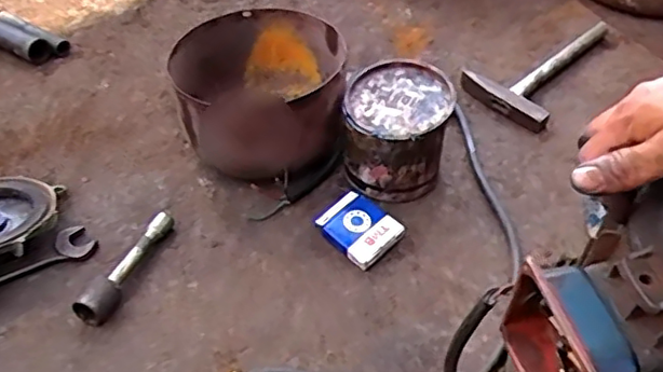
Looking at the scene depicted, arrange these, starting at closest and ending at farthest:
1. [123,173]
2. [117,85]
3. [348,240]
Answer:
[348,240], [123,173], [117,85]

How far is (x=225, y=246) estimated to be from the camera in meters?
0.713

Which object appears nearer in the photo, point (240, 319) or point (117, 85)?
point (240, 319)

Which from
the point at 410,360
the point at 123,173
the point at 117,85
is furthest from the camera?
the point at 117,85

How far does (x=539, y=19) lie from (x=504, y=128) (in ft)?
0.883

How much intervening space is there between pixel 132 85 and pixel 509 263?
22.38 inches

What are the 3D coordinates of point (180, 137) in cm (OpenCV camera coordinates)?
(-19.6, -6.3, 83.7)

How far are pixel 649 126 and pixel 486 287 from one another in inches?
12.66

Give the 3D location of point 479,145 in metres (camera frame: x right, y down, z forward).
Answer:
(0.188, -0.052, 0.811)

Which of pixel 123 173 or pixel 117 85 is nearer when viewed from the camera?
pixel 123 173

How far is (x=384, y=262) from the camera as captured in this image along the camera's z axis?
69.1 centimetres

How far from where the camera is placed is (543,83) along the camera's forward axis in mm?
893

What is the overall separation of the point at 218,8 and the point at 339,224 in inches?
20.78

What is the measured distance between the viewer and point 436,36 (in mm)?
983

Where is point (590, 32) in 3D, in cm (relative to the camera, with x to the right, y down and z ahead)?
(38.4, -22.8, 94.9)

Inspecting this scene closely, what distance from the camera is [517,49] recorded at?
0.955 m

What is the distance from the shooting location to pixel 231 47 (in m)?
0.822

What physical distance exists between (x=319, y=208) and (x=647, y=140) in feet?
1.404

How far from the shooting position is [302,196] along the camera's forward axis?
2.485ft

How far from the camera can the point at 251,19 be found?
0.823 metres

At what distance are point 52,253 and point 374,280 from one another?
1.152 feet

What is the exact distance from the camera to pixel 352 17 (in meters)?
0.996

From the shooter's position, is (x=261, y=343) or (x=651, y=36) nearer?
(x=261, y=343)
